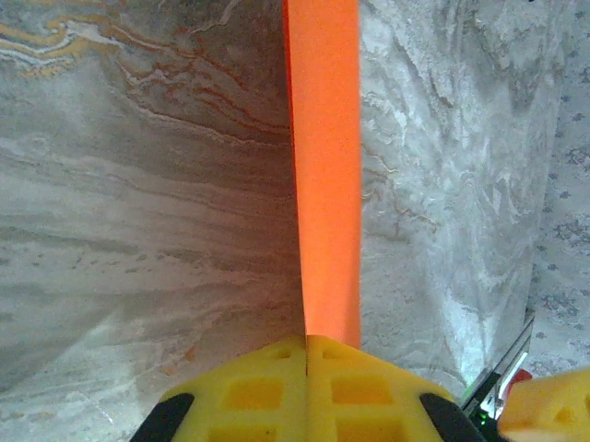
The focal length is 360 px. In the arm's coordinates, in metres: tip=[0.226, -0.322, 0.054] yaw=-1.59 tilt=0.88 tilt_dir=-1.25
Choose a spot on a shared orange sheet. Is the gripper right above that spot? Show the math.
Shared orange sheet: at (320, 27)
Spot straight below the gripper: (216, 314)
Offset right in the image ≈ 0.045 m
Offset up in the image ≈ 0.096 m
Image right, in the arm's axes = (cos(yaw), sin(yaw)) = (cos(-1.59), sin(-1.59)) = (-0.019, -1.000)
Image up, in the arm's axes = (-sin(yaw), cos(yaw)) = (1.000, -0.019)
Move = offset right × image right + offset up × image up = 0.045 × (-0.019, -1.000) + 0.096 × (1.000, -0.019) = (0.095, -0.047) m
Goal = tip + move = (0.226, -0.322) + (0.095, -0.047) = (0.321, -0.369) m
Distance to move = √(0.095² + (-0.047)²) = 0.106 m
Lined up (within 0.02 m)? 0.106 ≥ 0.02, so no
